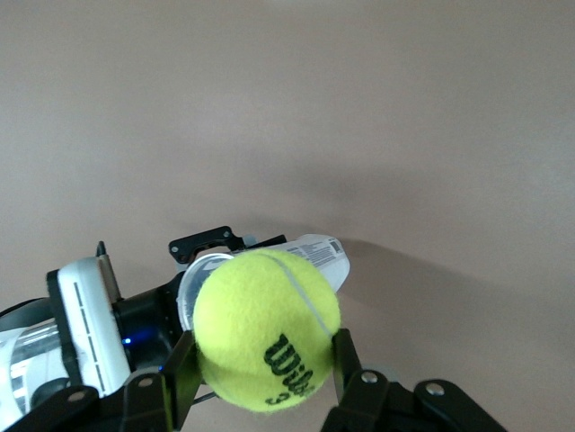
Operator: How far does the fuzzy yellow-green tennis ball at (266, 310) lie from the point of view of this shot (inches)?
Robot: Estimated at 4.9 inches.
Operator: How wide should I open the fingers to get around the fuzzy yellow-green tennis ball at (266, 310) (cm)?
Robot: 5.4 centimetres wide.
